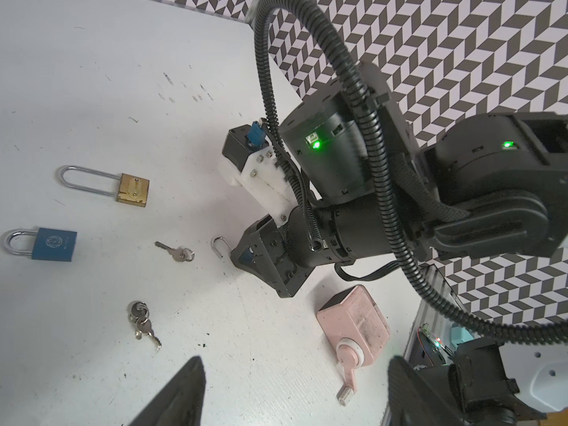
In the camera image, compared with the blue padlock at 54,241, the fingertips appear lower.
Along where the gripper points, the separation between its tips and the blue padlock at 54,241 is 12 cm.
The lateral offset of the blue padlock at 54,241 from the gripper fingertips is 19 cm to the left.
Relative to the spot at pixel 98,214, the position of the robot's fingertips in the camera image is lower.
